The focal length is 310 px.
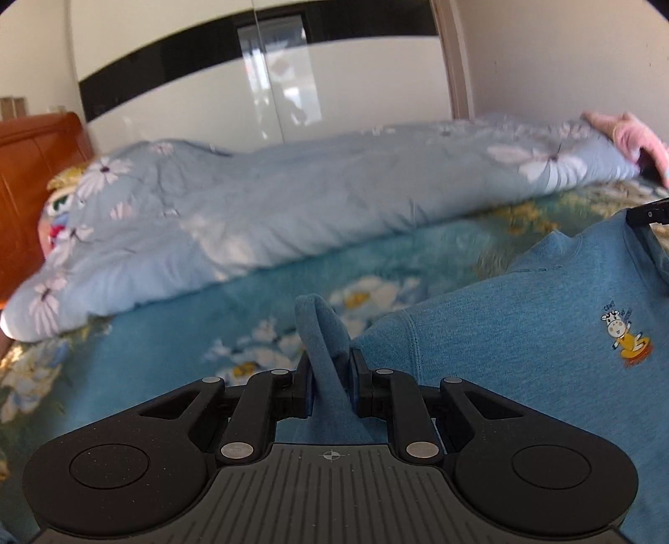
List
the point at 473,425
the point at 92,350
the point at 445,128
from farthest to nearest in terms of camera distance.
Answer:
the point at 445,128 → the point at 92,350 → the point at 473,425

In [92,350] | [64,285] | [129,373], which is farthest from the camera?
[64,285]

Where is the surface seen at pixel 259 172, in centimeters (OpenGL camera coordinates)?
(-19.5, 31.2, -79.8)

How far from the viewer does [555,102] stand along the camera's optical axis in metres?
1.648

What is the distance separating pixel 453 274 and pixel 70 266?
0.635m

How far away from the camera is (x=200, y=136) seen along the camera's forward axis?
138.5 cm

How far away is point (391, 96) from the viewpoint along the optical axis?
1482 mm

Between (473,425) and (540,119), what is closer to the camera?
(473,425)

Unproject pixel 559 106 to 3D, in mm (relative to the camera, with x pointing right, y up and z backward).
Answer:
(1771, 1406, -1627)

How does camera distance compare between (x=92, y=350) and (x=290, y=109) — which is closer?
(x=92, y=350)

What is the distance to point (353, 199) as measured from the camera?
0.433 metres

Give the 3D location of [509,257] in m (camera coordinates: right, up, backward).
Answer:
(0.206, 0.035, -0.320)

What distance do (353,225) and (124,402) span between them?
34.4cm

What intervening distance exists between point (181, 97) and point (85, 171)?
32.70 inches

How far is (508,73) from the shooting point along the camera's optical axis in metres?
1.989

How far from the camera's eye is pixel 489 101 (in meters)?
2.427

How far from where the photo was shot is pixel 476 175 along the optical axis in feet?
1.393

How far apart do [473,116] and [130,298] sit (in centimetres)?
352.2

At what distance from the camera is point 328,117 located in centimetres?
148.7

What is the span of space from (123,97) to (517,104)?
117.92 inches

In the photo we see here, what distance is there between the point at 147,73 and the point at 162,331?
5.264 feet

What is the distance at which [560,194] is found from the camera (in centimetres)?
43.6

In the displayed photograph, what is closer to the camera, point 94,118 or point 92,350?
point 92,350
